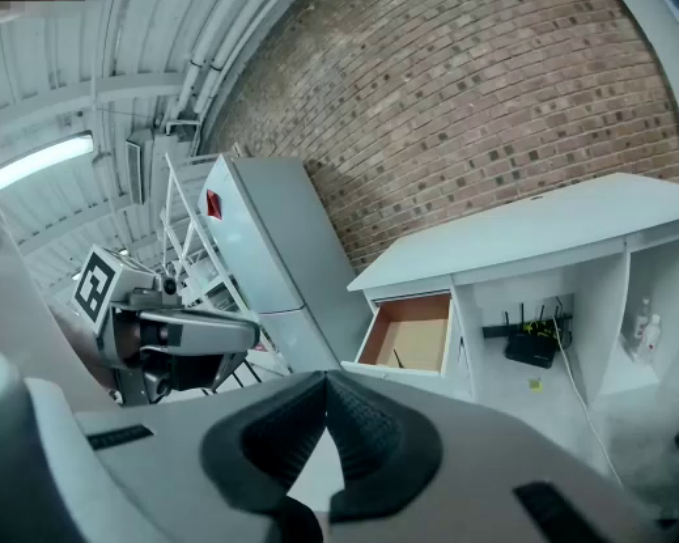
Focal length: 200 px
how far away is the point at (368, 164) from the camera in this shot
41.5 inches
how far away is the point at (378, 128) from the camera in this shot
36.7 inches
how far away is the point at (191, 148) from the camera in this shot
71.0 inches
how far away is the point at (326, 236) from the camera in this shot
48.8 inches
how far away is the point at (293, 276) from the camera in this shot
38.5 inches
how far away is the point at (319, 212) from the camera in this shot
48.8 inches
